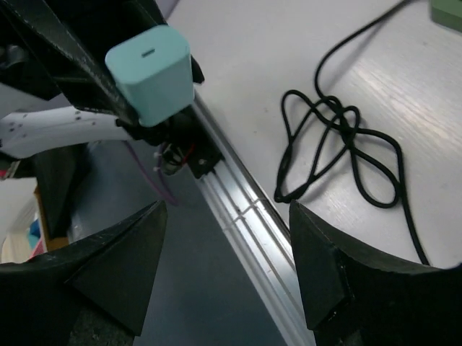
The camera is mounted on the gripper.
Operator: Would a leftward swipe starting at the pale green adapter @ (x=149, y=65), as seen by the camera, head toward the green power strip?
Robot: no
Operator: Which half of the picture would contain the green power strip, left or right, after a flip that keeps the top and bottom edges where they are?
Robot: left
